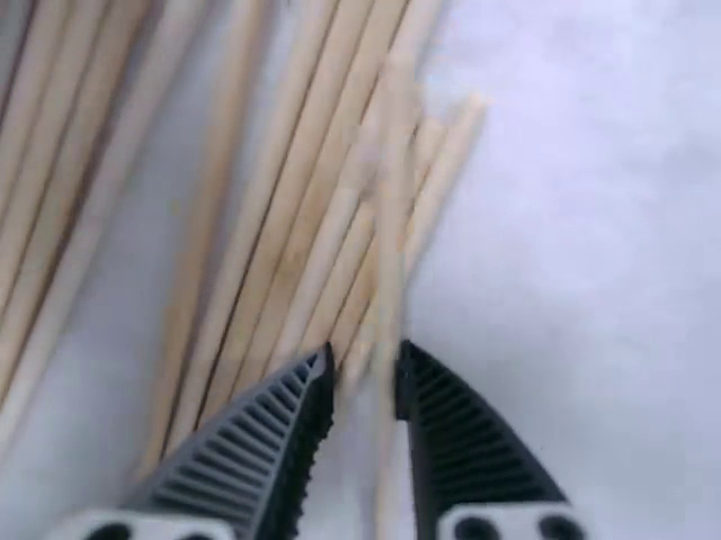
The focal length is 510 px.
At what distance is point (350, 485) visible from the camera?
16.0 cm

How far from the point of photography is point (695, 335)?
0.125m

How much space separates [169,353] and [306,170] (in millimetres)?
73

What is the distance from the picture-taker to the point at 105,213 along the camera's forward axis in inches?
5.65

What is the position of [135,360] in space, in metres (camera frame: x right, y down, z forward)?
(-0.061, 0.028, 0.147)

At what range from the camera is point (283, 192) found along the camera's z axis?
0.139 meters

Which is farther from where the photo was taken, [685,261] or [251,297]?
[251,297]

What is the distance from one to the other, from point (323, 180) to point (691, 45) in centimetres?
8.6

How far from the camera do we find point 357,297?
14.7 centimetres

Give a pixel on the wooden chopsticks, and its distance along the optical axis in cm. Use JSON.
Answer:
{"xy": [389, 225], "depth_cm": 13.9}

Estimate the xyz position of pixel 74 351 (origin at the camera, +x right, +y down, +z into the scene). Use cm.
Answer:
(-7.6, 2.4, 14.2)

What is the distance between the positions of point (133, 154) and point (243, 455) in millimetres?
83

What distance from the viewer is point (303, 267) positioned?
146 millimetres

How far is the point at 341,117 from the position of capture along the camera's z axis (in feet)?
0.426

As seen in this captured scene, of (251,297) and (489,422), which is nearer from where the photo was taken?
(489,422)

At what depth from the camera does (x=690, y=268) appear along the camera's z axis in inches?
4.74

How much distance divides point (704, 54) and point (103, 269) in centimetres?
15.6
